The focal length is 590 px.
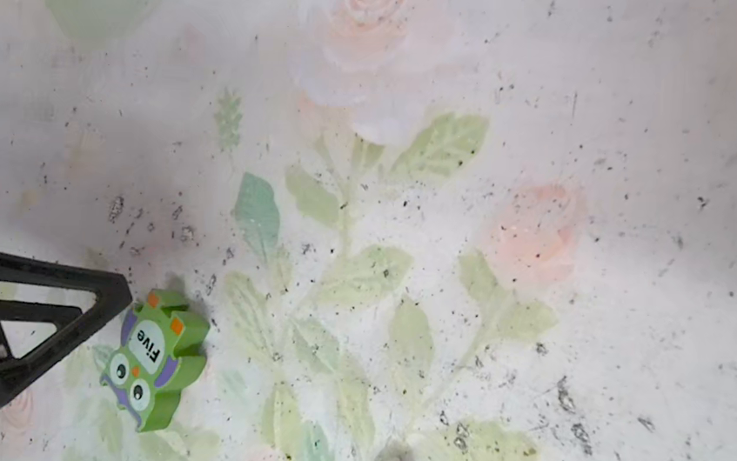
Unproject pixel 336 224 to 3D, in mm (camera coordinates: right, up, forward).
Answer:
(-15, 1, 314)

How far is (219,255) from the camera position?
1.166 ft

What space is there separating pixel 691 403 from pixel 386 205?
0.163 meters

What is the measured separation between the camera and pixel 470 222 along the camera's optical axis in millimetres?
273

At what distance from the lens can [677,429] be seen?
8.32 inches

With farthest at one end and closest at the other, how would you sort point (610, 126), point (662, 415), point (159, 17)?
point (159, 17), point (610, 126), point (662, 415)

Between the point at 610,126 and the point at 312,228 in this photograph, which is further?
the point at 312,228

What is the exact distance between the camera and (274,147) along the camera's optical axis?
13.60 inches

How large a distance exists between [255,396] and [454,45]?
20.2 cm

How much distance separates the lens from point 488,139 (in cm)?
27.6

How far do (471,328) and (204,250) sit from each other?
177 mm

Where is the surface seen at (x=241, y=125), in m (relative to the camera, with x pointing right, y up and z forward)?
(-0.072, 0.054, 0.361)

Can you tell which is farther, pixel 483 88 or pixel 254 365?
pixel 254 365

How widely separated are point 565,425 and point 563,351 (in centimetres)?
2.9

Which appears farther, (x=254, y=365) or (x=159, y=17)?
(x=159, y=17)

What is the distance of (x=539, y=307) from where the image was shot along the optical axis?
0.816ft

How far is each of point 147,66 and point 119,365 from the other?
0.183 m

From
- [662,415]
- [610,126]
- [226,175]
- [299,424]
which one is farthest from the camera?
[226,175]

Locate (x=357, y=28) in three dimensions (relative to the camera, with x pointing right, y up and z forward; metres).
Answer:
(-0.004, 0.098, 0.327)

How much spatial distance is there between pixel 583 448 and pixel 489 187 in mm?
116

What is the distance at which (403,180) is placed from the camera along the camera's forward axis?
0.296 metres

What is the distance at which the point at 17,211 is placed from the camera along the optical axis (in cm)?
47.2

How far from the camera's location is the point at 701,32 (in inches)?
9.20
